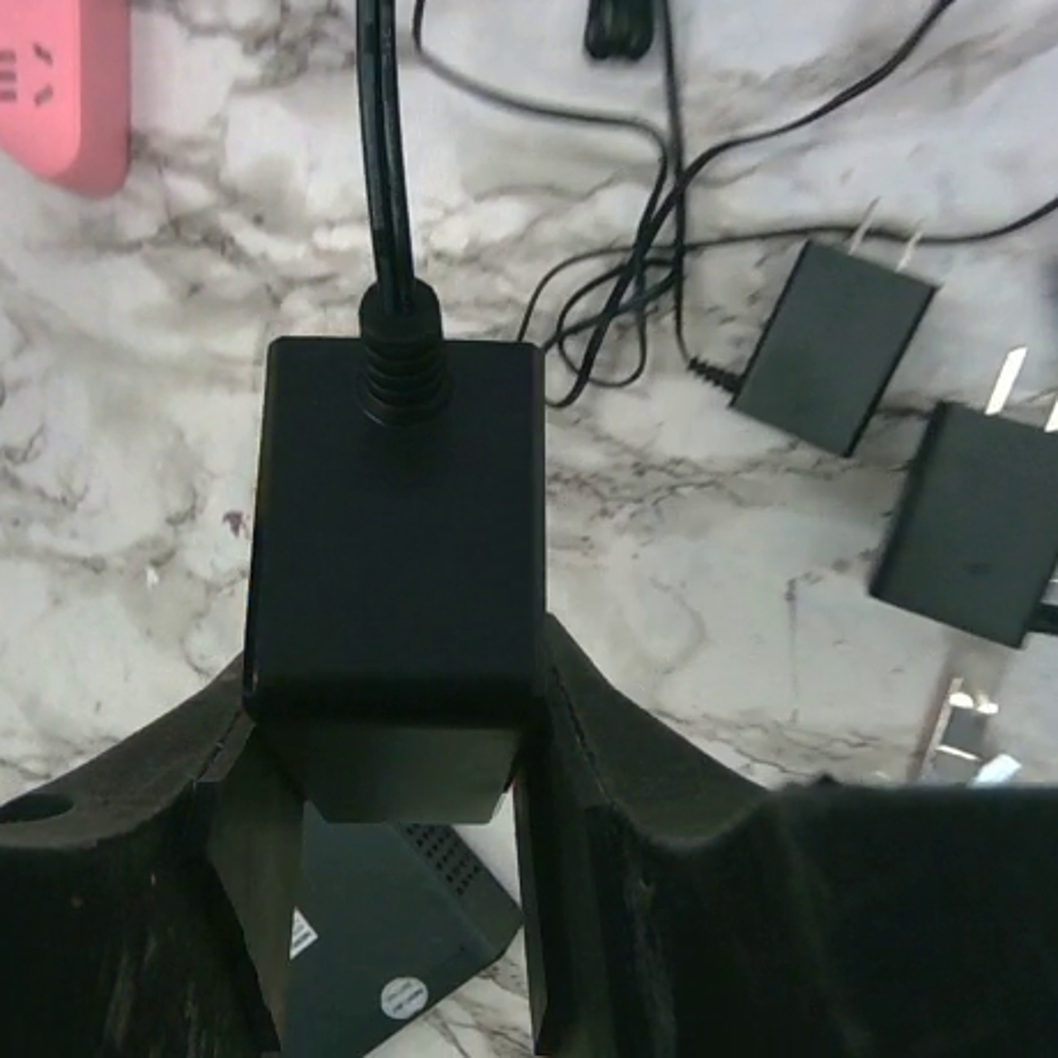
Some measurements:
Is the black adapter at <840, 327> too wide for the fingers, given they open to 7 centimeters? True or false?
false
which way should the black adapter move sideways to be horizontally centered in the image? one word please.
left
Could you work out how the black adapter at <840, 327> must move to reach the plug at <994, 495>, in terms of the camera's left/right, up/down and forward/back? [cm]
2.3 to the right, 4.3 down, 2.8 back
